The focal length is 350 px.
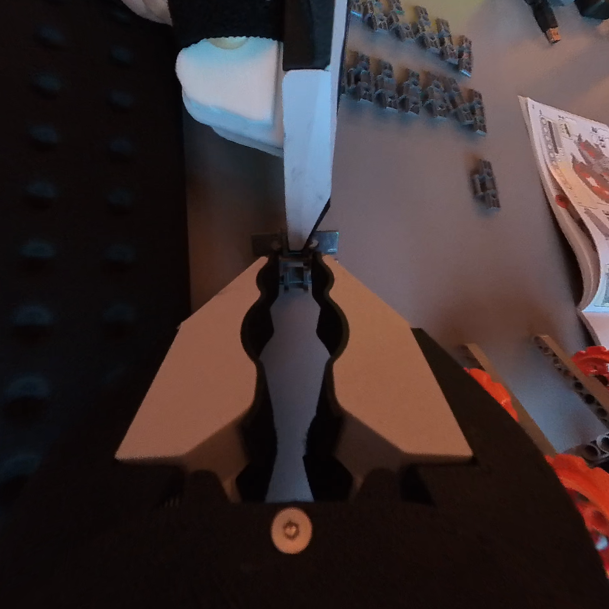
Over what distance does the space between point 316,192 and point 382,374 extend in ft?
0.257

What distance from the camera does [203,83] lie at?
120 mm

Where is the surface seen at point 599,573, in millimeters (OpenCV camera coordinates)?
(41, 38, 52)

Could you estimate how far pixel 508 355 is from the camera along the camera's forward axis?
0.720ft

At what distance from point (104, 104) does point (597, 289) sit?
1.018 feet

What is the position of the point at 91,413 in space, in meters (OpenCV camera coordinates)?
(-0.044, 0.022, 0.072)

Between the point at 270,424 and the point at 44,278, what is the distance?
98mm

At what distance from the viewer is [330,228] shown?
185 mm

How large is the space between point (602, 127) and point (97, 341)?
0.456 meters

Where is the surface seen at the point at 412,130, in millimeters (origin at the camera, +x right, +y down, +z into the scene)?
(71, -116, 228)

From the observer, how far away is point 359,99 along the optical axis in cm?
20.5

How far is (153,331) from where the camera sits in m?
0.121

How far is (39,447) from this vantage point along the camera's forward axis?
10.1cm

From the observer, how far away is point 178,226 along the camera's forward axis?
0.445ft

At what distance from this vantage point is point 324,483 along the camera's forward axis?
0.155 meters

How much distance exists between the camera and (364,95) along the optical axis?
0.674 ft
